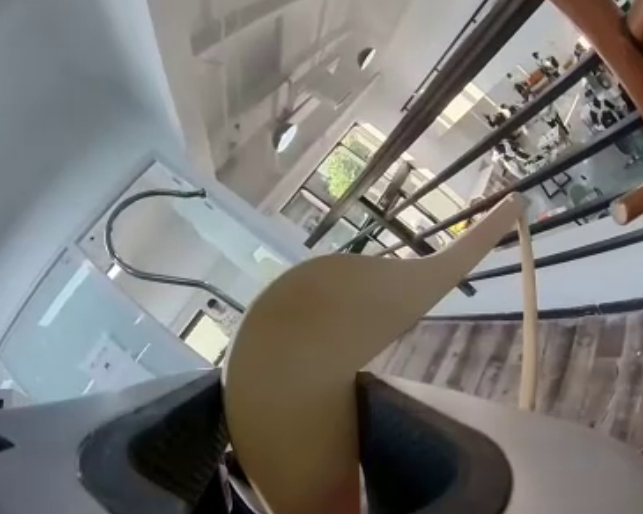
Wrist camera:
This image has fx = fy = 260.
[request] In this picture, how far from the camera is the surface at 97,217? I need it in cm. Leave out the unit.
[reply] 161.6
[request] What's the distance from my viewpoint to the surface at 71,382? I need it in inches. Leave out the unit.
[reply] 54.4
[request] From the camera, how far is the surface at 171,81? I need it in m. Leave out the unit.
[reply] 1.210
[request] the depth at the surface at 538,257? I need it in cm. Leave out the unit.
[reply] 97.4
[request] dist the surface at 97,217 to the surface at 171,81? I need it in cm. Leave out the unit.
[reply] 118.1
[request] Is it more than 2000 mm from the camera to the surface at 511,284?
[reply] No
